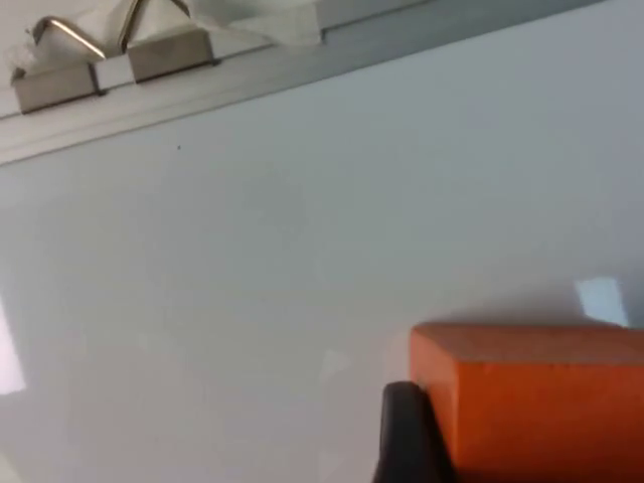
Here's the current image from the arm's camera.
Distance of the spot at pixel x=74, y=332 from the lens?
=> 14.9 cm
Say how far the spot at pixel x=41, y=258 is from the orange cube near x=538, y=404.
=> 11.7 cm
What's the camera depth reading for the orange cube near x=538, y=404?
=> 9.1 cm
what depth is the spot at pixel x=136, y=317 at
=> 14.9 cm
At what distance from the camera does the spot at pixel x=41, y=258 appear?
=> 15.0 cm
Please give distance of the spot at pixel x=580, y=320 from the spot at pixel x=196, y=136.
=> 10.1 cm
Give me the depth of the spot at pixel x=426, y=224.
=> 14.8 cm
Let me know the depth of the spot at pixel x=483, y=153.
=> 14.8 cm
